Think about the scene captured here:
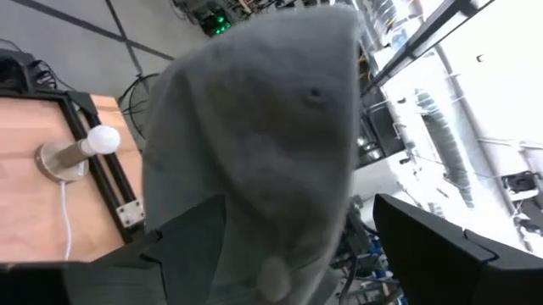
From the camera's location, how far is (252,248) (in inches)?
4.83

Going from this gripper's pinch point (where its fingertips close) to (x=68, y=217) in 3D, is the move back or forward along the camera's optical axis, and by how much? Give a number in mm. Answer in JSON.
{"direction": "forward", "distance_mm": 442}

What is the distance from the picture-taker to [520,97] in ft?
9.590

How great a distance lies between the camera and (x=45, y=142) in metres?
0.567

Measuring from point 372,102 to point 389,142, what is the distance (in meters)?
0.764

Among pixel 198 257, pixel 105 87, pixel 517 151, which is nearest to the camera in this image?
pixel 198 257

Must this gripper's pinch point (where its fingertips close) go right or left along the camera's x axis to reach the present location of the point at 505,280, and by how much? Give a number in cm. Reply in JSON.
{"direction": "right", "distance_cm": 3.5}

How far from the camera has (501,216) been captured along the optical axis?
3.684 metres

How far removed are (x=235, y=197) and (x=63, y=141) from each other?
653 millimetres

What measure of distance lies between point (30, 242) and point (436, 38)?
2795mm

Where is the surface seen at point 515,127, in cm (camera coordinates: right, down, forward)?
(283.0, -32.5, 317.9)

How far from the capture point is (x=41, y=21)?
5.799ft

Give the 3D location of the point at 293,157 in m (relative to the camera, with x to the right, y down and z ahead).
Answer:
(0.008, 0.001, 0.110)

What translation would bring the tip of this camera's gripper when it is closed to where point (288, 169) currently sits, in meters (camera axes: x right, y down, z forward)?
(-0.004, -0.014, 0.000)

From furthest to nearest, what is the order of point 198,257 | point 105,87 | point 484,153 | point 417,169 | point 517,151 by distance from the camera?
point 417,169 > point 484,153 > point 517,151 > point 105,87 > point 198,257

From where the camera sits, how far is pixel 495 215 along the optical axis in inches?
148.24

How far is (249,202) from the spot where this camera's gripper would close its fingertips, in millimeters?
21

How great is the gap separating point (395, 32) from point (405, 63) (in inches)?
53.43

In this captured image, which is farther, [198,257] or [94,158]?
[94,158]

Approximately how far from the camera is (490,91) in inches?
130.80

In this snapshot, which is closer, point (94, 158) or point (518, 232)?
point (94, 158)

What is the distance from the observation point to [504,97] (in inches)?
124.32

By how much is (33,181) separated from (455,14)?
2.377 m

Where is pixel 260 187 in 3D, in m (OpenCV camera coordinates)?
(-0.005, 0.013, 0.112)

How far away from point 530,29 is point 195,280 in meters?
3.571

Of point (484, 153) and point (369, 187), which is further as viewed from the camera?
point (369, 187)

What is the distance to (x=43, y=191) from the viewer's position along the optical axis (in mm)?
528
